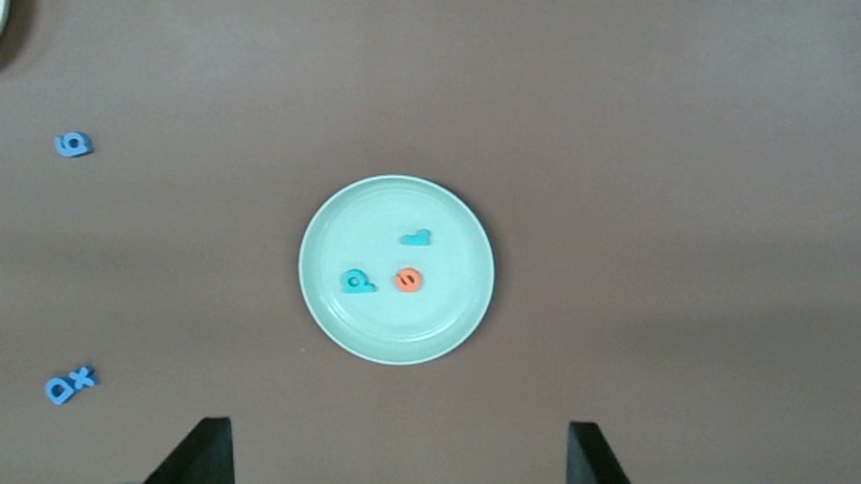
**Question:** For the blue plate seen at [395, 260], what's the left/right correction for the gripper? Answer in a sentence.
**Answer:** The arm's lateral step to align the jaws with the blue plate is 3.4 cm left.

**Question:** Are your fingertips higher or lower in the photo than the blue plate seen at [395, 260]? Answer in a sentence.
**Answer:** In the photo, the fingertips appear lower than the blue plate seen at [395, 260].

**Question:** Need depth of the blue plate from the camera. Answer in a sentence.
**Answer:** Looking through the camera, the blue plate is about 59.5 cm away.

